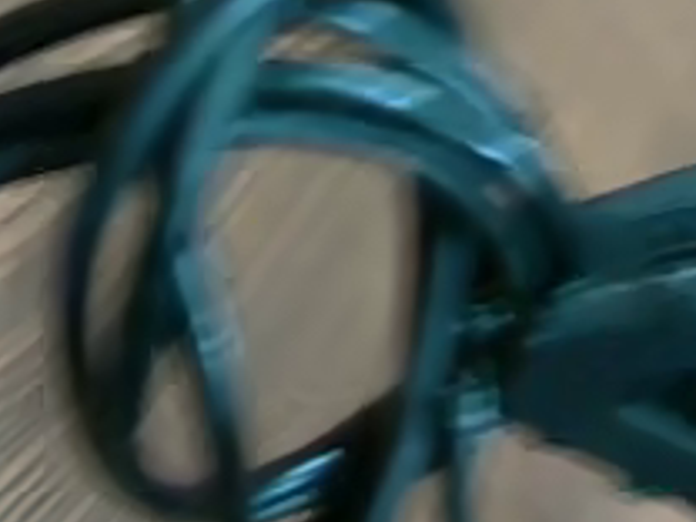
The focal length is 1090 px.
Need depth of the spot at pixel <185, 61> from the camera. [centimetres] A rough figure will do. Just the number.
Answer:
8
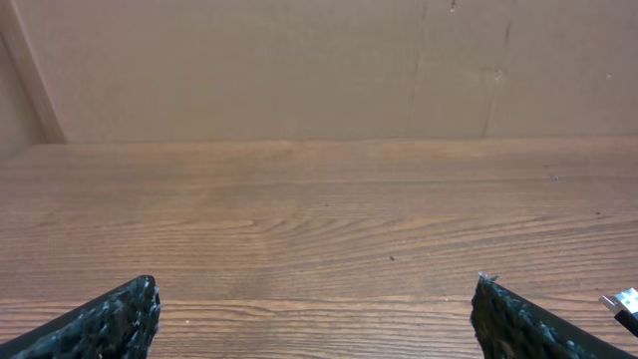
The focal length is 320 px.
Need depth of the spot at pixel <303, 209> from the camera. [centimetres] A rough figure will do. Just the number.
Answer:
43
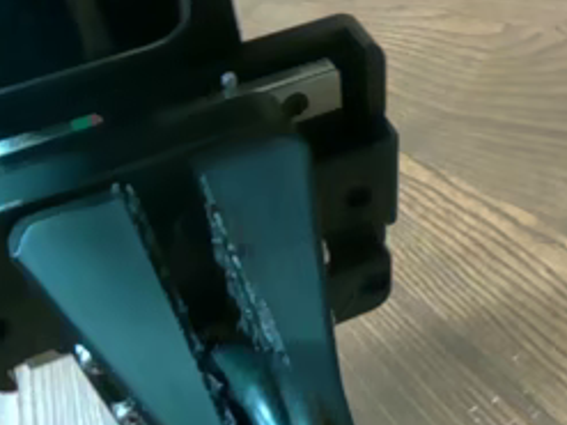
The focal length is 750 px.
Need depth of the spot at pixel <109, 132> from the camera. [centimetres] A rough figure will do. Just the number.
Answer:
13
